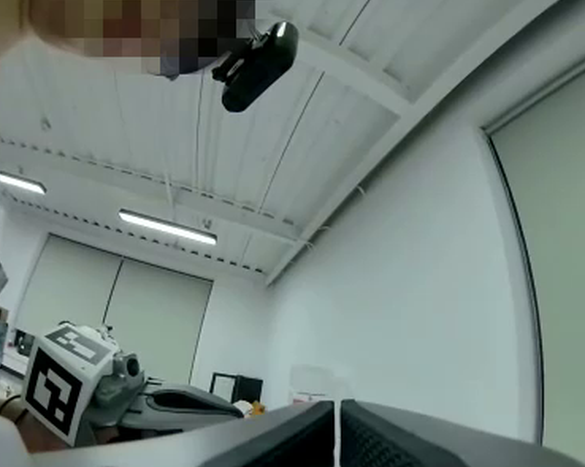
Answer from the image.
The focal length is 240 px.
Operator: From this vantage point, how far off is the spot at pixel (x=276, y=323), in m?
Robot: 3.48
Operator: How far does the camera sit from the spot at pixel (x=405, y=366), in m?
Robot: 0.86
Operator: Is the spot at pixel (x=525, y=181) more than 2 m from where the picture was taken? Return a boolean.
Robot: False
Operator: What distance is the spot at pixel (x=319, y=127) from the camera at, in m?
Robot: 1.81
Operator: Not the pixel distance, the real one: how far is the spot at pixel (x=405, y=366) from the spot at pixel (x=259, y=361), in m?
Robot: 3.56
